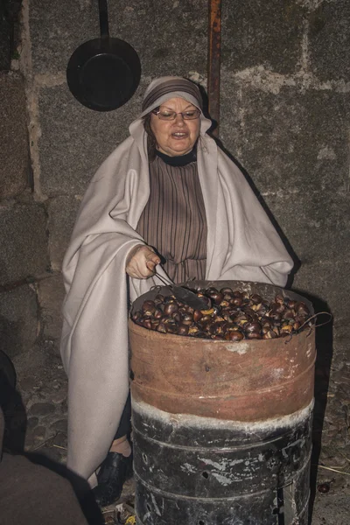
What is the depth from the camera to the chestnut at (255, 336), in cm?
236.1
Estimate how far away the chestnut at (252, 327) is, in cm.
239.5
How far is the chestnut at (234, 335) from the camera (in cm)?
230.7
